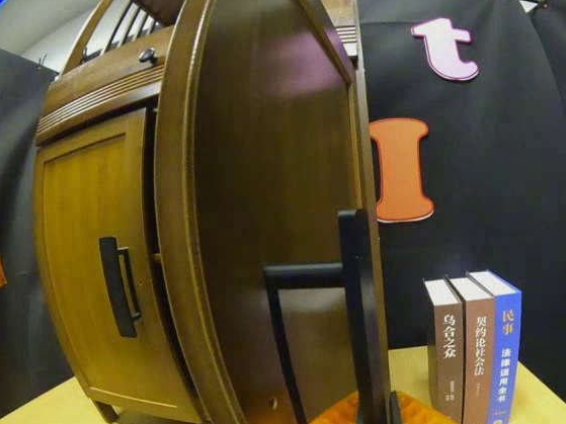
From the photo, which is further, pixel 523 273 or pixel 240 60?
pixel 523 273

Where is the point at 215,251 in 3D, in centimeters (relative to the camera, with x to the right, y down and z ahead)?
(-2.5, 1.5, 11.4)

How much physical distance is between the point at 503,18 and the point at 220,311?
128.3 cm

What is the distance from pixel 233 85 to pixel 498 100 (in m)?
0.949

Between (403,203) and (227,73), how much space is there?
2.541 feet

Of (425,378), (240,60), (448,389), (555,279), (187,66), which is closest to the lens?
(187,66)

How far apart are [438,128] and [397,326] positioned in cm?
65.6

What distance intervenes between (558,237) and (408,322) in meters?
0.533

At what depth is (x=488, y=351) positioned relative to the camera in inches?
13.02

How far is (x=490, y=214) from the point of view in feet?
2.465

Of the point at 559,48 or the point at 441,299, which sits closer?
the point at 441,299

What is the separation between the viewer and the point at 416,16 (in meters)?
0.829

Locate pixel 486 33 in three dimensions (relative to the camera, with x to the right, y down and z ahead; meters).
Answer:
(0.607, -0.713, 0.769)

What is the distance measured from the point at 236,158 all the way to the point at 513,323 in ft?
1.361

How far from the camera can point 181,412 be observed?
0.417 metres

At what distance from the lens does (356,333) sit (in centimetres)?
10.1

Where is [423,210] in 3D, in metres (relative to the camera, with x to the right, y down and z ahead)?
(0.372, -0.008, 0.805)

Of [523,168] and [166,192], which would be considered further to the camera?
[523,168]

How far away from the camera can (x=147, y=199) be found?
42.9 cm

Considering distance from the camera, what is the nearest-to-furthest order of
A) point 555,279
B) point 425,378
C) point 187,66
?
point 187,66
point 425,378
point 555,279

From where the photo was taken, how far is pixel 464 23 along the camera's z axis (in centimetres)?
79.1

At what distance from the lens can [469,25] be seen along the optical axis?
787mm

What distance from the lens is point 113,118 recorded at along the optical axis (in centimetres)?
44.0
